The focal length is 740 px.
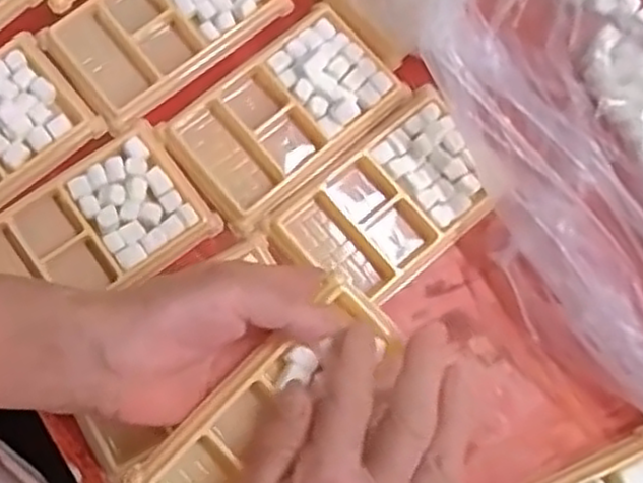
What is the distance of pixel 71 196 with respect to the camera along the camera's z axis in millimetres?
396

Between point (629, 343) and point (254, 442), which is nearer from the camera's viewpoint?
point (254, 442)

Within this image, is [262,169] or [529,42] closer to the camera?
[262,169]

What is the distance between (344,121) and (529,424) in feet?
0.64

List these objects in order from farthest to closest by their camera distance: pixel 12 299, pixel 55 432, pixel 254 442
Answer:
pixel 55 432, pixel 254 442, pixel 12 299

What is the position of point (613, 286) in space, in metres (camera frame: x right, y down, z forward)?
(0.151, 0.023, 0.433)

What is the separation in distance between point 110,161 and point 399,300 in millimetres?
182

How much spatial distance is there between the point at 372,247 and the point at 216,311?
152mm

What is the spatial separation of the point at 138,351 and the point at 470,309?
21.6cm

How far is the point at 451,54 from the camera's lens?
1.376 ft

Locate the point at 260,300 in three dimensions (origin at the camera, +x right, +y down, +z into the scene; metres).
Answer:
(-0.027, 0.025, 0.318)

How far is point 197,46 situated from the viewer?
432 mm

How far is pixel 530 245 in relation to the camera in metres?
0.45

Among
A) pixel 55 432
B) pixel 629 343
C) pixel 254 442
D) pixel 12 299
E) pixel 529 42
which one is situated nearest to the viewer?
pixel 12 299

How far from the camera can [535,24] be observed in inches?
18.74

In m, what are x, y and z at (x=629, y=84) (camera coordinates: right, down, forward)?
(0.179, -0.094, 0.481)

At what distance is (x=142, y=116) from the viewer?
42.1cm

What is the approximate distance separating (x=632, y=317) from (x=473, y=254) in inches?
3.31

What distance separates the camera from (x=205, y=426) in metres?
0.33

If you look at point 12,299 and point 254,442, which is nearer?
point 12,299

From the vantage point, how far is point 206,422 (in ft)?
1.08

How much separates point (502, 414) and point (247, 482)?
0.18 meters

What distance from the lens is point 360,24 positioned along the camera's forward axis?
45.1 cm
